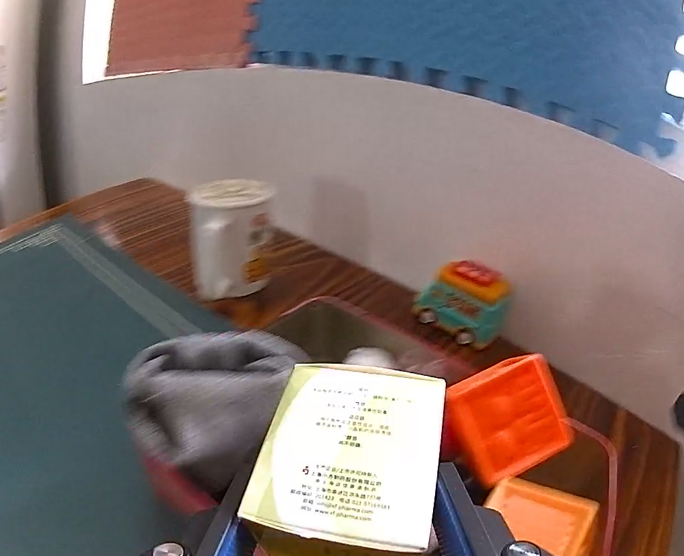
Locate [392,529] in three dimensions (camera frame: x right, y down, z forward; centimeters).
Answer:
(1.0, 4.9, 7.0)

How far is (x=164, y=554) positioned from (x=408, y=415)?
6.3 centimetres

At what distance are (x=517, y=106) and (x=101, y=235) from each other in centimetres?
55.1

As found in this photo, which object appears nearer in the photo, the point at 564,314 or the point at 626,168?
the point at 626,168

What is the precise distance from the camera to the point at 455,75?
15.62 inches

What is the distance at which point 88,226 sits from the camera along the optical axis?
55.7 centimetres

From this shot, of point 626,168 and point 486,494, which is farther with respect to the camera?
point 626,168

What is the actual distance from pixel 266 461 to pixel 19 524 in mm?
235

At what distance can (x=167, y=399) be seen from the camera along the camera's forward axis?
0.15 meters

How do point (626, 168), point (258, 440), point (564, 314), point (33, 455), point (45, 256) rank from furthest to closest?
point (45, 256) → point (564, 314) → point (626, 168) → point (33, 455) → point (258, 440)

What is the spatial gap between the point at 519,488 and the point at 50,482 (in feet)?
0.95

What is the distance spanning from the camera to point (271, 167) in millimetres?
561

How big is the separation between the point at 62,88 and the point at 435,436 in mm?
1512

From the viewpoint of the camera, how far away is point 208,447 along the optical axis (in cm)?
14.6

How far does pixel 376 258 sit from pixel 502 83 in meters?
0.25

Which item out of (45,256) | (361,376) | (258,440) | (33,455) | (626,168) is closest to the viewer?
(361,376)

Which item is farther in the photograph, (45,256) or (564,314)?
(45,256)

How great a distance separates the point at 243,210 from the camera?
379 millimetres

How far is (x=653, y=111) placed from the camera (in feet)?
0.90

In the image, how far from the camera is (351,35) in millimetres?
456

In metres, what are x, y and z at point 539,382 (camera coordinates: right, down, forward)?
(0.102, 0.050, 0.191)

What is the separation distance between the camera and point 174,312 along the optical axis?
380mm

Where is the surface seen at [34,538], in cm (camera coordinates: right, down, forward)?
(-19.5, 14.6, 16.5)
